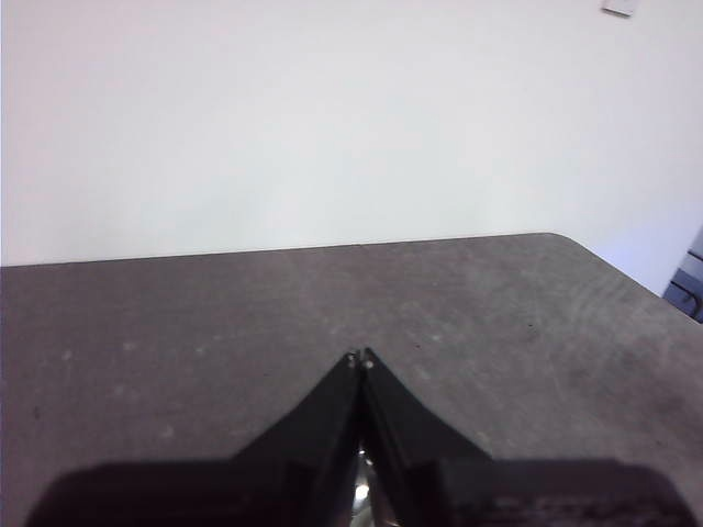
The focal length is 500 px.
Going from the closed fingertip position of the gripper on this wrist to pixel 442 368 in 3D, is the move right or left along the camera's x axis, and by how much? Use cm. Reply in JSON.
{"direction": "right", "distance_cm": 11.3}

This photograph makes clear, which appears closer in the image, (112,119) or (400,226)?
(112,119)

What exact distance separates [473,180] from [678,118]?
0.564 meters

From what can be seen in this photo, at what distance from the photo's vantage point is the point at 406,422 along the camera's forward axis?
0.091 m

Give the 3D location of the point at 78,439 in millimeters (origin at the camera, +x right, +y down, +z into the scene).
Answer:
(-276, 173, 492)

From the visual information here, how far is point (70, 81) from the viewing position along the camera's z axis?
2.037 feet

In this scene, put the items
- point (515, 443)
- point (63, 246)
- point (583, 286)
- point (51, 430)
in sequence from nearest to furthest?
point (51, 430) → point (515, 443) → point (63, 246) → point (583, 286)

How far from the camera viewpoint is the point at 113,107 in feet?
2.147

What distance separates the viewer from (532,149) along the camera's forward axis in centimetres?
101.1

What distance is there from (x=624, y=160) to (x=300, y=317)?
2.873 ft

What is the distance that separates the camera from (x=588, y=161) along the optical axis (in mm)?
1101

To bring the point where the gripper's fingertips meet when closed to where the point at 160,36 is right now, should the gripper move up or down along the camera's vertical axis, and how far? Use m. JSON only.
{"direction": "up", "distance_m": 0.316}

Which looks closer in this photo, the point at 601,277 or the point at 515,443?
the point at 515,443

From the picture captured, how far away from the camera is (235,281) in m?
0.771

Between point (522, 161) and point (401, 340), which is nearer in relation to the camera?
point (401, 340)

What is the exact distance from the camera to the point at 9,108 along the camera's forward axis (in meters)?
0.607

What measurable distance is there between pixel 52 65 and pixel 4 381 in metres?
0.373

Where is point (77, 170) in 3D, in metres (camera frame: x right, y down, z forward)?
(-0.380, -0.126, 0.675)

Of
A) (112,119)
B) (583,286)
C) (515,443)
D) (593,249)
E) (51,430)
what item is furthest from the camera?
(593,249)

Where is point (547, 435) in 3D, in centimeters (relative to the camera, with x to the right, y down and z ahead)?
(23.1, 21.1, 61.7)

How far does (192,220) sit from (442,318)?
421 mm

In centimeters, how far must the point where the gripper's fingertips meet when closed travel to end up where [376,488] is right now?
3.5

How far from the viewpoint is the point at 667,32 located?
100.7 cm

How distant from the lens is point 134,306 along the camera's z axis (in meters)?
0.677

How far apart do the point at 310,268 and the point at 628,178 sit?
0.833 m

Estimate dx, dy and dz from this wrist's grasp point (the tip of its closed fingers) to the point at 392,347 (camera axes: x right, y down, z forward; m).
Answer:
(0.047, 0.091, 0.570)

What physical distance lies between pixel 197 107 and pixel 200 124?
25mm
